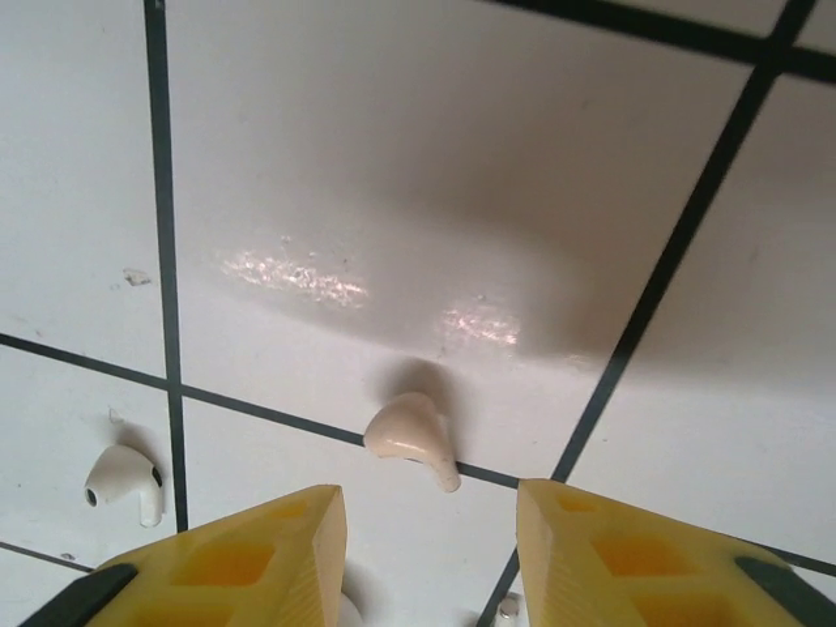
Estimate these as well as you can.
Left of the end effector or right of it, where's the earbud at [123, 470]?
Left.

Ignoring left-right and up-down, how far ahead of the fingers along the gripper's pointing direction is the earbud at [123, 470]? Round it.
0.04 m.

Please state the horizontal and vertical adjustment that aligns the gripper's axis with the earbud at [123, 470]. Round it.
Left: 0.08 m; down: 0.03 m.

